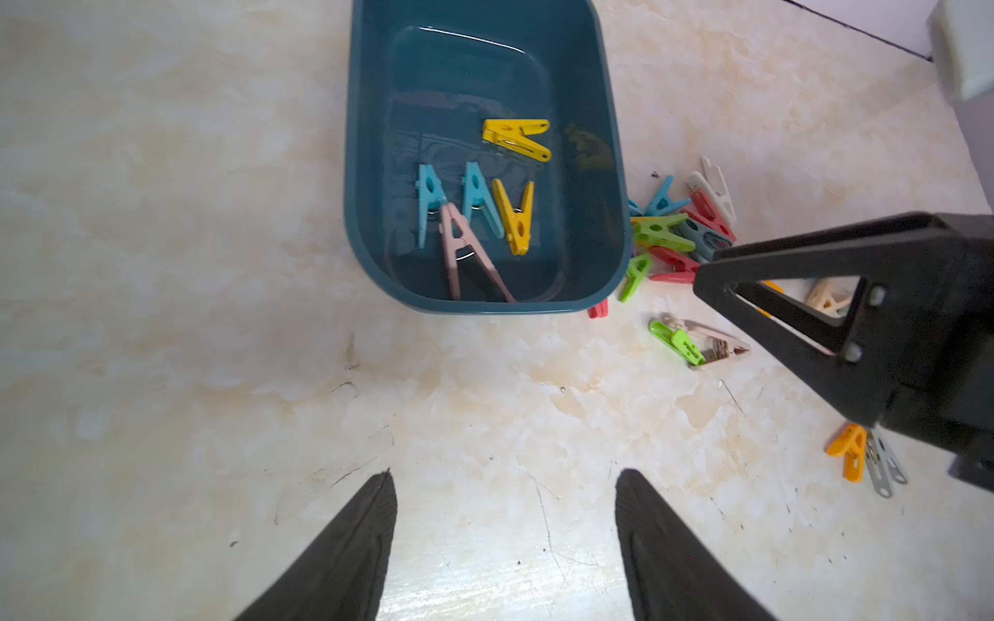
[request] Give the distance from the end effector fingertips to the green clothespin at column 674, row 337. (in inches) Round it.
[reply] 8 in
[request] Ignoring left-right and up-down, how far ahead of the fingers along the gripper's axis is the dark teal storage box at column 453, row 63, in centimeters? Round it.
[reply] 27 cm
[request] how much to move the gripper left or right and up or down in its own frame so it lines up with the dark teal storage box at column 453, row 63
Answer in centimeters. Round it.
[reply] left: 4 cm, up: 12 cm
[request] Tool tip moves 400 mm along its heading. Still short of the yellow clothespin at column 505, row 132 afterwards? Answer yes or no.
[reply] no
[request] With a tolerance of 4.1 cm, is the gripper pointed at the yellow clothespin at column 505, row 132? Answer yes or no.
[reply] no
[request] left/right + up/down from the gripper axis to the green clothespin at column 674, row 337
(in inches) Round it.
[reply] right: 5 in, down: 2 in
